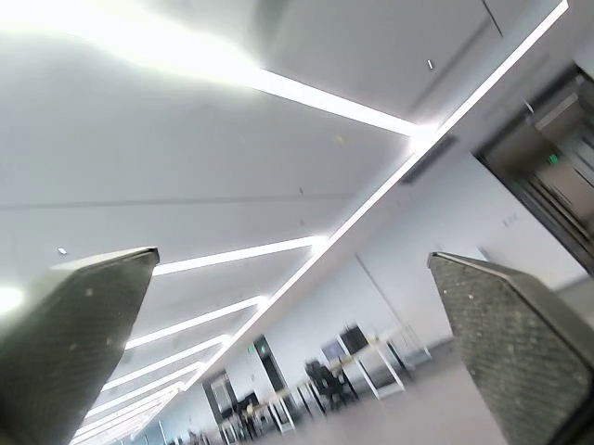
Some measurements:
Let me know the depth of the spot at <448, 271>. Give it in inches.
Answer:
3.4 in
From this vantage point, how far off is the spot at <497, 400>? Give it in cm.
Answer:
7.5 cm
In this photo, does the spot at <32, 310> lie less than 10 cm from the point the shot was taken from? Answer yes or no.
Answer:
yes
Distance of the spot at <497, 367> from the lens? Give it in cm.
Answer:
7.2 cm
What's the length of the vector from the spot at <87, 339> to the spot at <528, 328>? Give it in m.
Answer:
0.105 m
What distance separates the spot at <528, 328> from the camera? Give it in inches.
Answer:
2.4 in
